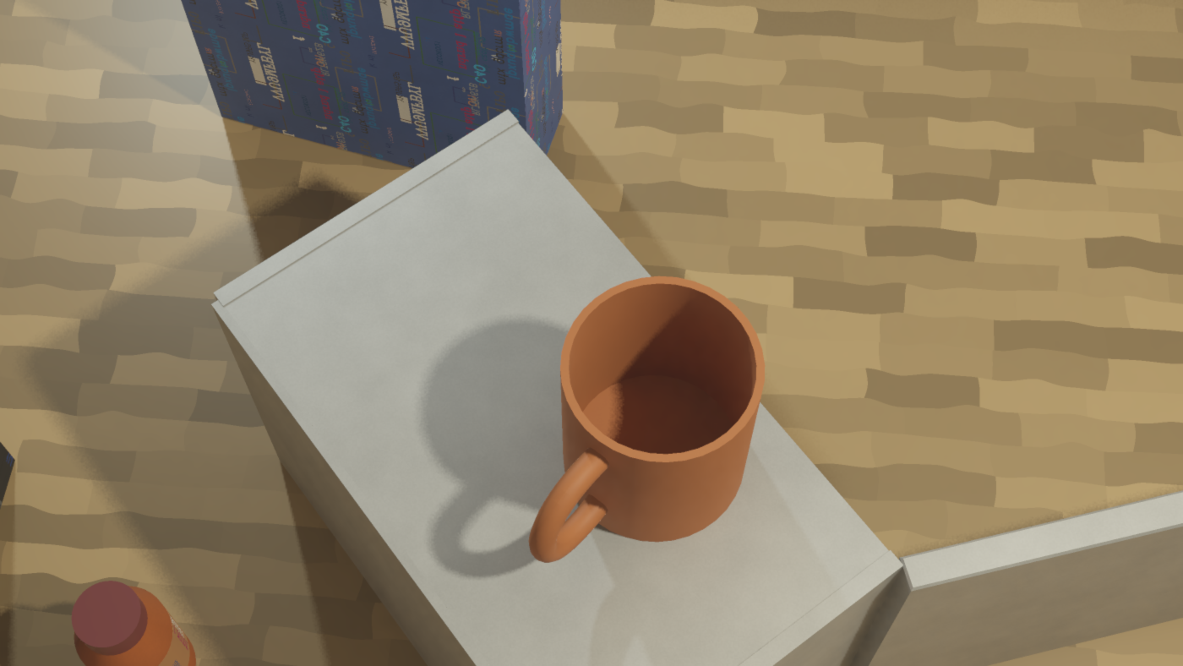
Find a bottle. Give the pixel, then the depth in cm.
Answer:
[127,629], 73.9 cm

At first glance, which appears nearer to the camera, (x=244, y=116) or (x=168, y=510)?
(x=168, y=510)

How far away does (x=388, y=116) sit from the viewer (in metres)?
0.90

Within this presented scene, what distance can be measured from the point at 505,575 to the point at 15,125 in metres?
0.46

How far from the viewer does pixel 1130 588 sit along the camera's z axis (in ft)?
2.44

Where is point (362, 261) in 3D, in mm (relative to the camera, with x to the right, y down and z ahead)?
(-97, -30, 718)

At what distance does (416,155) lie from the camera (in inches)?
36.55

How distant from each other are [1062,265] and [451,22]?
35.7cm

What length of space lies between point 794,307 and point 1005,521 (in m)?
0.16

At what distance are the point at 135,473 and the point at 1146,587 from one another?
1.610 feet

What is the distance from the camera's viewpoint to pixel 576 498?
59.6 cm

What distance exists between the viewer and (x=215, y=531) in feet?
2.79

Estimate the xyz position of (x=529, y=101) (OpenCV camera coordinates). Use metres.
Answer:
(-0.031, -0.117, 0.858)

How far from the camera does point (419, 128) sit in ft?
2.96

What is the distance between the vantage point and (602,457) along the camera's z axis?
1.972 feet

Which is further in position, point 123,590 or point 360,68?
point 360,68

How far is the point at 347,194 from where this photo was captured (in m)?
0.94

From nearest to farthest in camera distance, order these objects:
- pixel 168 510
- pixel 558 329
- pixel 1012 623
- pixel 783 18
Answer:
1. pixel 558 329
2. pixel 1012 623
3. pixel 168 510
4. pixel 783 18
